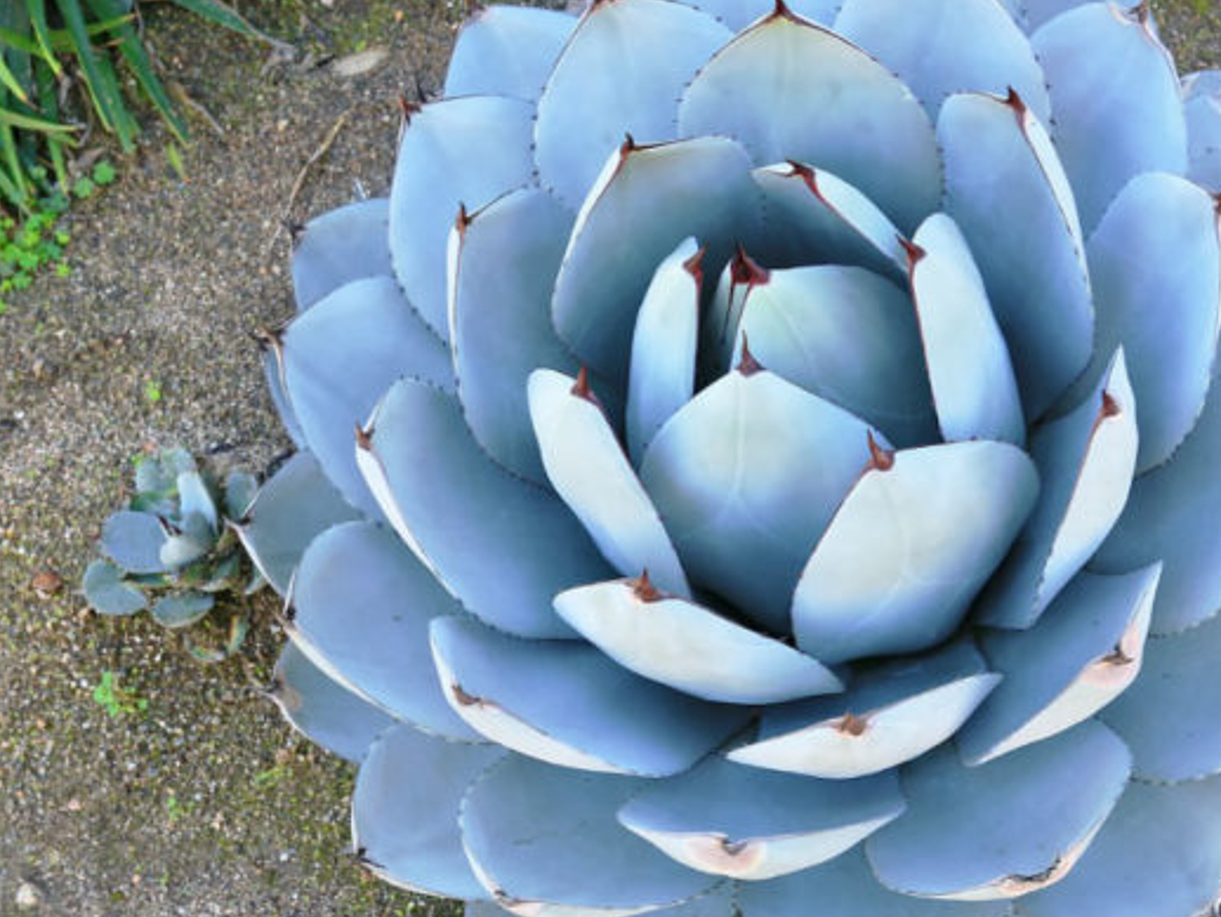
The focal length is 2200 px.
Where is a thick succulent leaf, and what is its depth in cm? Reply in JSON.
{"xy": [1024, 246], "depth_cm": 91.8}
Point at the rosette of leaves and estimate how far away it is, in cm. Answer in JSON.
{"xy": [173, 545], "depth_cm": 121.3}
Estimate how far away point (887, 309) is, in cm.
90.9
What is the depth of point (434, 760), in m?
0.97
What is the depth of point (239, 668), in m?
1.27
